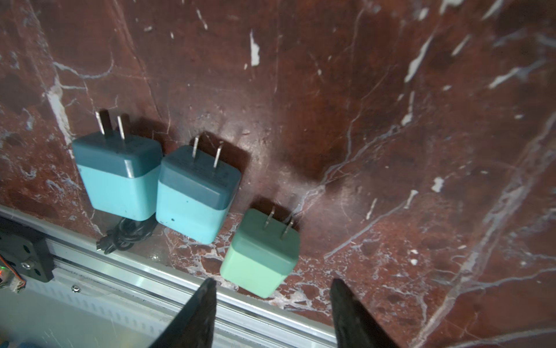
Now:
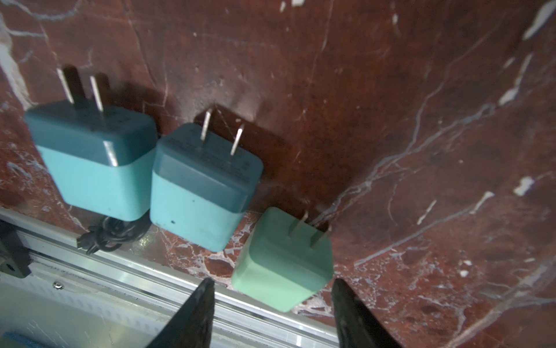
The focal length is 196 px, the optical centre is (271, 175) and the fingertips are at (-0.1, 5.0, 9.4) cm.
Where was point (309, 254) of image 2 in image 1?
[279, 244]
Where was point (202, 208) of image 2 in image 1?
[194, 207]
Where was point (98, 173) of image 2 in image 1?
[119, 184]
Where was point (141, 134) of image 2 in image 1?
[150, 154]
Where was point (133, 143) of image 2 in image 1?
[145, 160]
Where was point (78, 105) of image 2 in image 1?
[107, 135]
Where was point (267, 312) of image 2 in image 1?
[259, 308]
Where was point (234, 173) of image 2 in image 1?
[216, 180]
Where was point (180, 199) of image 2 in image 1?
[178, 200]
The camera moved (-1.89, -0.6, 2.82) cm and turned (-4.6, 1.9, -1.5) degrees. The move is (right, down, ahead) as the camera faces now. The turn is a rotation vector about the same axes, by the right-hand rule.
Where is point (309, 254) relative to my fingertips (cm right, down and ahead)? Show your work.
Match in image 1: (279, 244)
Lens distortion: small
Without the rotation = (279, 244) rotated by (4.6, -1.9, 1.5) degrees = (271, 227)
Shift in x = 271 - 309 = -38 px
Pixels from centre = 271 - 271 = 0 px
Depth = (focal length * move right - pixels from centre * move ahead) / shift = (196 * (-1.89) - 0 * 2.82) / (-38) = (-370.44 - 0) / (-38) = -370.44 / (-38) = 9.7 cm
Right of the camera ~ 1.9 cm
Down from the camera ~ 3.7 cm
From the fingertips = (right, down, depth) - fingertips = (1.9, 3.7, 9.7) - (-0.1, 5.0, 9.4) = (2.0, -1.3, 0.3) cm
Between the fingers? maybe
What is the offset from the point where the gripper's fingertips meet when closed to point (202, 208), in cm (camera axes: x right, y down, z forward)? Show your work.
Match in image 1: (194, 207)
Lens distortion: small
Without the rotation = (194, 207) rotated by (4.6, -1.9, 1.5) degrees = (187, 189)
Shift in y = 189 - 208 = -19 px
Pixels from centre = 189 - 175 = 14 px
Depth = (focal length * move down - pixels from centre * move ahead) / shift = (196 * (-0.6) - 14 * 2.82) / (-19) = (-117.6 - 39.48) / (-19) = -157.08 / (-19) = 8.3 cm
Right of the camera = (x - centre x) * depth / focal length = (202 - 271) * 8.3 / 196 = -2.9 cm
Down from the camera = (y - centre y) * depth / focal length = (208 - 175) * 8.3 / 196 = 1.4 cm
From the fingertips = (right, down, depth) - fingertips = (-2.9, 1.4, 8.3) - (-0.1, 5.0, 9.4) = (-2.8, -3.6, -1.1) cm
Between the fingers? no
